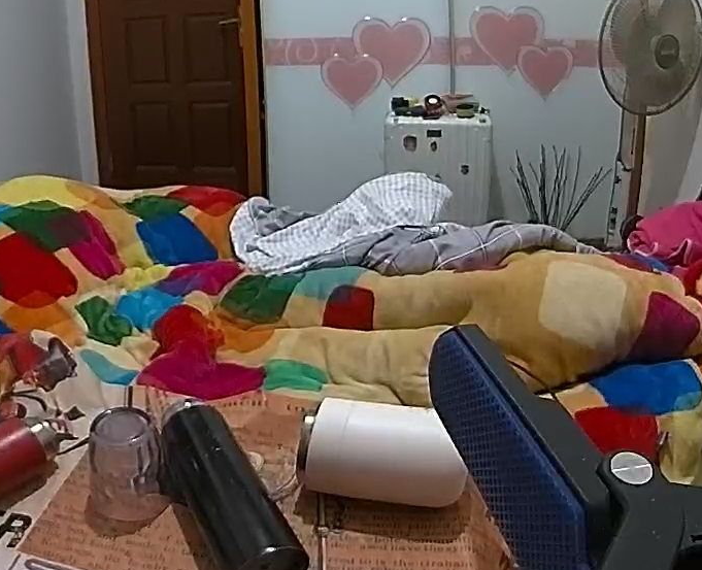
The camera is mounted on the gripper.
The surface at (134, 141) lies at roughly 3.0m from the camera.
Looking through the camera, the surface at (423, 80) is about 2.2m away.
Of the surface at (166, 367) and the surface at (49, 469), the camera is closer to the surface at (49, 469).
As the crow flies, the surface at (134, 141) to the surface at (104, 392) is 2.5m.
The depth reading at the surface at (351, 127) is 2.3m.
